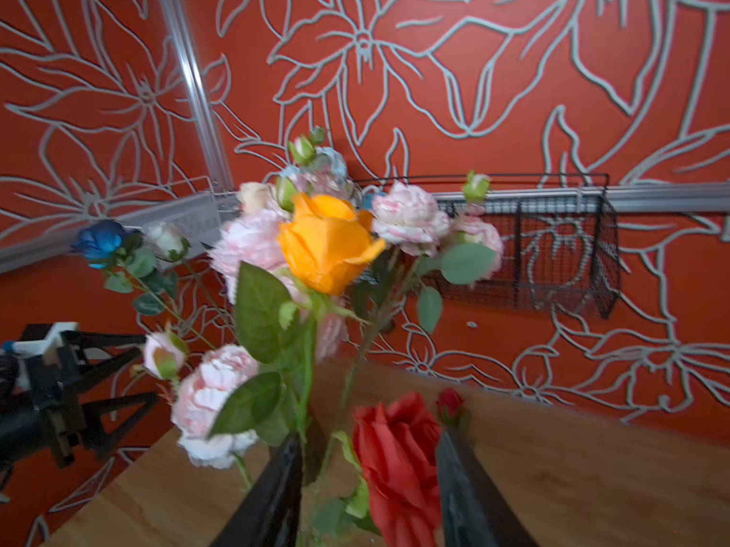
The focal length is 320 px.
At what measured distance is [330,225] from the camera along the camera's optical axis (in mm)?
178

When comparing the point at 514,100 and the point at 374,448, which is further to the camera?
the point at 514,100

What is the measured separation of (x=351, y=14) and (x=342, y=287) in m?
0.544

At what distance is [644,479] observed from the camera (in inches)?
19.36

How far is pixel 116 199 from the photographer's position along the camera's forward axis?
0.655 metres

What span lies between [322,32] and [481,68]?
0.298 metres

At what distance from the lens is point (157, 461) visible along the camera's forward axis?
66.3 cm

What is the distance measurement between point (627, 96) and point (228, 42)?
0.745 meters

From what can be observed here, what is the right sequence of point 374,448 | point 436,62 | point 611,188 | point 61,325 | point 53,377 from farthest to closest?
point 436,62, point 611,188, point 61,325, point 53,377, point 374,448

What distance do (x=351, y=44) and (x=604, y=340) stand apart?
2.189 feet

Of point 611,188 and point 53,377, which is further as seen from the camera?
point 611,188

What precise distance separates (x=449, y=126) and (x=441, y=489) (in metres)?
0.547

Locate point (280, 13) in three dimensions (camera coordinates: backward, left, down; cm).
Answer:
(-60.1, 16.1, -46.7)

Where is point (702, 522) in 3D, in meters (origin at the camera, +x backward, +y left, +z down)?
(-0.436, -0.460, 0.316)

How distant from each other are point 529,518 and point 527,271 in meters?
0.359

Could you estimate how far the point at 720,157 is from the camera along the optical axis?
39.9 cm

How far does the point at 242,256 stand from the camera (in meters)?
0.240

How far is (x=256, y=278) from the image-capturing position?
0.599 feet

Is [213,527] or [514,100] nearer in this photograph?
[514,100]

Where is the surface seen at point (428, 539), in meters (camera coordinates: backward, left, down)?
(-0.197, -0.039, 0.150)

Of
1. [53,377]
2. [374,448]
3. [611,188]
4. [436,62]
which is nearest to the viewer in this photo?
[374,448]

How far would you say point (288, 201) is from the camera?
27.2cm

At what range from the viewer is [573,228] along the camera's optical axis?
1.679 ft
